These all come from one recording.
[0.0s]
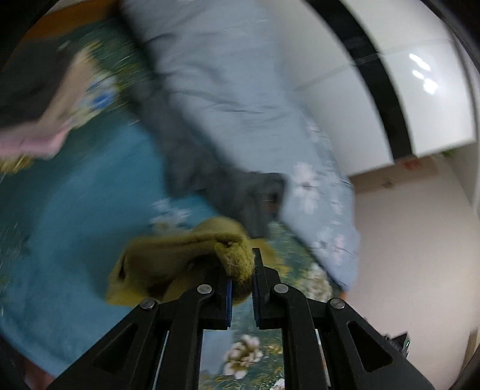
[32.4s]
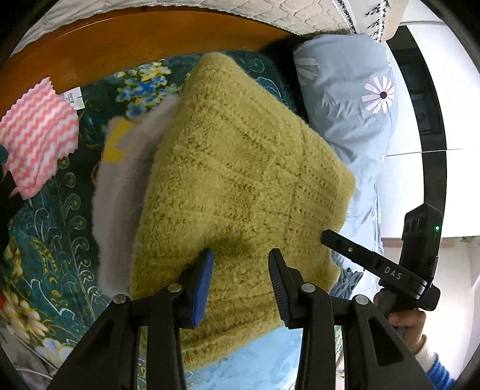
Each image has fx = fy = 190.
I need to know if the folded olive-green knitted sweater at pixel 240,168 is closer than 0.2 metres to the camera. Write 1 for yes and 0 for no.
1

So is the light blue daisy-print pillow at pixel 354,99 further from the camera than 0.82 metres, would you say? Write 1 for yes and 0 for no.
0

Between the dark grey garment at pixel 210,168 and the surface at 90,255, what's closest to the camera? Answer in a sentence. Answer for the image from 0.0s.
Between the dark grey garment at pixel 210,168 and the surface at 90,255, the one that comes first in depth is the surface at 90,255.

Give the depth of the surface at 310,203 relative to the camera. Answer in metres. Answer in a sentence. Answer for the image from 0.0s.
Measured from the camera, the surface at 310,203 is 0.737 metres away.

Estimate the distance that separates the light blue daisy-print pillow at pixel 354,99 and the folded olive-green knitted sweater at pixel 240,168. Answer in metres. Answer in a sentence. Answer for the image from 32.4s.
As the crow flies, the light blue daisy-print pillow at pixel 354,99 to the folded olive-green knitted sweater at pixel 240,168 is 0.456 metres.

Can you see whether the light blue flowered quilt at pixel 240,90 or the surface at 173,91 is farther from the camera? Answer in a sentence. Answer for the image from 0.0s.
Out of the light blue flowered quilt at pixel 240,90 and the surface at 173,91, the one further from the camera is the light blue flowered quilt at pixel 240,90.

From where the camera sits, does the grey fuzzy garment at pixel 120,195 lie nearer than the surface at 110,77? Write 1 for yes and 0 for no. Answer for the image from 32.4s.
1

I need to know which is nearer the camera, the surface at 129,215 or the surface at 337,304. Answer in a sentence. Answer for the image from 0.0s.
Out of the surface at 129,215 and the surface at 337,304, closest to the camera is the surface at 337,304.

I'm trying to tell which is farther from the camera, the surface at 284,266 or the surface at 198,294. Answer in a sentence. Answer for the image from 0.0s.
Of the surface at 284,266 and the surface at 198,294, the more distant from the viewpoint is the surface at 284,266.

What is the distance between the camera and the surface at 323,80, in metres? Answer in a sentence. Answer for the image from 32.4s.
The distance from the camera to the surface at 323,80 is 0.344 metres.

